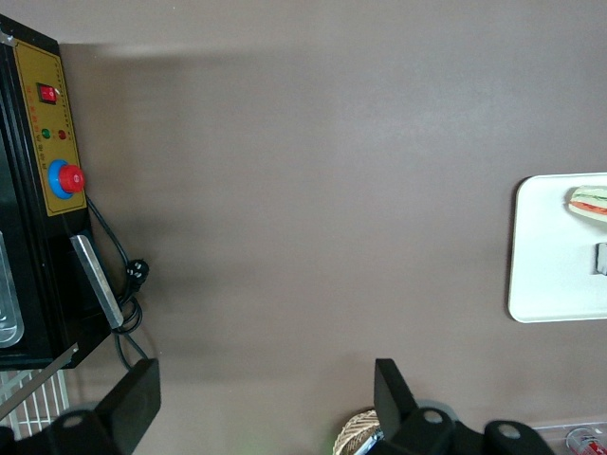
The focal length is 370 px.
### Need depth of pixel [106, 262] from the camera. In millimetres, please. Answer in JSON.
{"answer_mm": 613}

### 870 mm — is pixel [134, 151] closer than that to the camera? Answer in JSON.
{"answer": true}

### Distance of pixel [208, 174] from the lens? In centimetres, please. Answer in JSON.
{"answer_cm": 59.1}

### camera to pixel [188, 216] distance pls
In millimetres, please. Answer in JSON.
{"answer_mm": 603}

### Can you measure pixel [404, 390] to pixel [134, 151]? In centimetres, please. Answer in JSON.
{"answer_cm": 58.6}

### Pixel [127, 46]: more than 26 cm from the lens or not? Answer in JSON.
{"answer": true}

